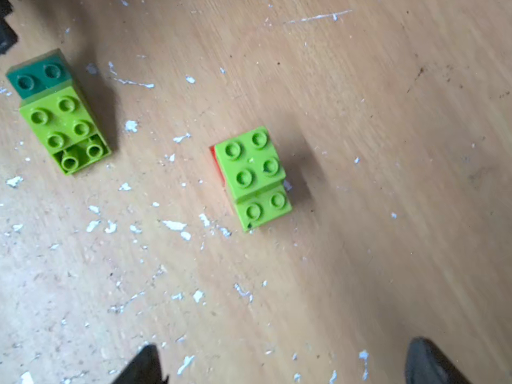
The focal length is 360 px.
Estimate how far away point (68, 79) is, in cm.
23.1
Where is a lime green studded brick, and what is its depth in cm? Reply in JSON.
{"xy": [245, 155], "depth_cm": 20.5}
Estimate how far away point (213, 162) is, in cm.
25.9
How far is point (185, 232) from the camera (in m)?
0.24
